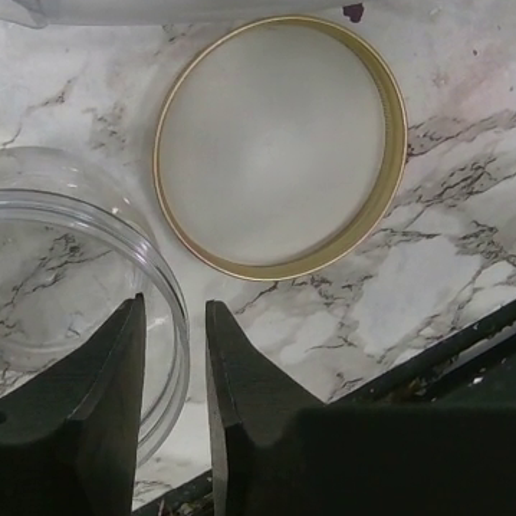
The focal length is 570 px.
Input: Set the gripper width for the round gold lid: how wide is it?
Output: 3.4 in
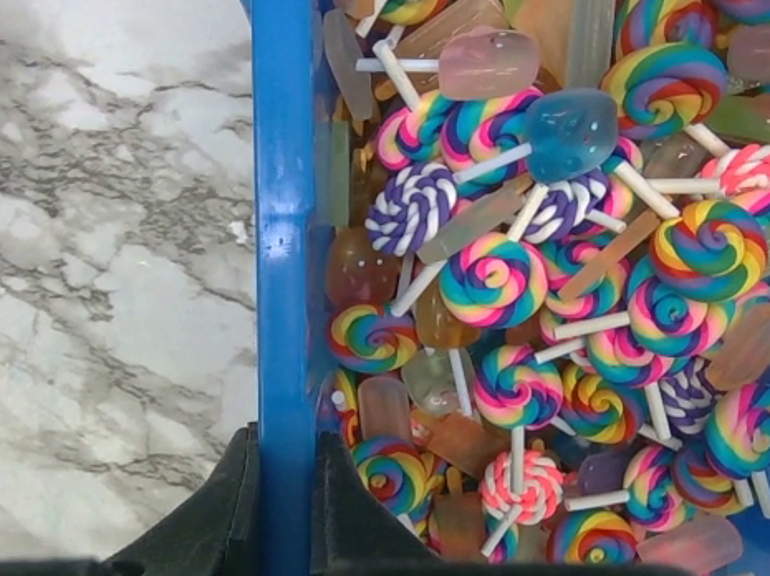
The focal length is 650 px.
Input: Set the gripper width for one of the candies: how wide is it?
Output: 1.0 in
